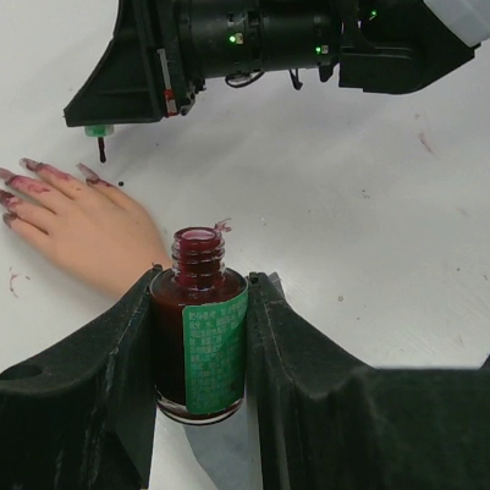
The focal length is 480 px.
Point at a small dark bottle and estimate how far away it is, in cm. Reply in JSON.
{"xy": [197, 297], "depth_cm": 11.3}
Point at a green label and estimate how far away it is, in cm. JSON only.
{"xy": [214, 328], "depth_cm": 11.2}
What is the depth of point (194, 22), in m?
0.33
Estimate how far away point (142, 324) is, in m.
0.10
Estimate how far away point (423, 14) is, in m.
0.29
